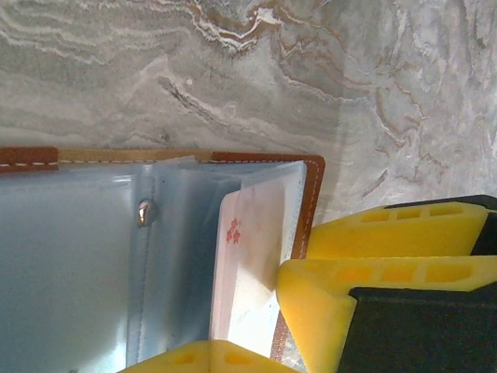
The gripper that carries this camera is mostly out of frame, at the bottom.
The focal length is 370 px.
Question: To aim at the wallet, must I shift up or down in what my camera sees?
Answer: up

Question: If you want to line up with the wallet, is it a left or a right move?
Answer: left

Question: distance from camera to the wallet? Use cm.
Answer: 7.9 cm

